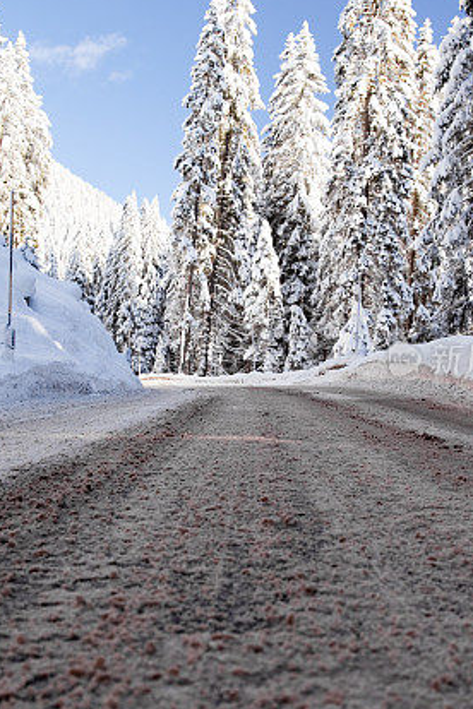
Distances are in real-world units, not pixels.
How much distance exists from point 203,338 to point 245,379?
7.06 metres

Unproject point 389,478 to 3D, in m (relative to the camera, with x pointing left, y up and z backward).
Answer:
(-0.96, -0.78, -4.29)

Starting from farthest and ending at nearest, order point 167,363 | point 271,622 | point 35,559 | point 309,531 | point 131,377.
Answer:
point 167,363 → point 131,377 → point 309,531 → point 35,559 → point 271,622

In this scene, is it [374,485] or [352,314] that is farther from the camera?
[352,314]

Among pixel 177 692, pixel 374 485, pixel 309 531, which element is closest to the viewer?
pixel 177 692

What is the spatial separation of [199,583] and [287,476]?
199cm

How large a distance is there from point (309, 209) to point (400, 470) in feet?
104

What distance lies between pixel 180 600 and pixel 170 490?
5.44 ft

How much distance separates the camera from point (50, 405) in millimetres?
10479

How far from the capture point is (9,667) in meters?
1.66

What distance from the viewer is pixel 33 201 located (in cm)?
4032

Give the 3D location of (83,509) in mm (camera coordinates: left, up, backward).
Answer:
(767, -773, -3310)

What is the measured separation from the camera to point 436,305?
2816 centimetres

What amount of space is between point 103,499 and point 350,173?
89.6 feet

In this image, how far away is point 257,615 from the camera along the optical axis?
203cm

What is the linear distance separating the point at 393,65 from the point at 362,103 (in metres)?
1.89

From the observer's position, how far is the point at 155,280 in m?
59.6

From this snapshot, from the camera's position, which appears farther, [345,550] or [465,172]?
[465,172]

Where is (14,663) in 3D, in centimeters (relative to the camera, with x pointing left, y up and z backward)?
(56, -79, -167)

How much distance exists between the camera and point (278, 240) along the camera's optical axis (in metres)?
35.4

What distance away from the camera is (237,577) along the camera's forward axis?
2.36 m

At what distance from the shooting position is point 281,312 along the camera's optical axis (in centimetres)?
3324

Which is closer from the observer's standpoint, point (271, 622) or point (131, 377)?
point (271, 622)
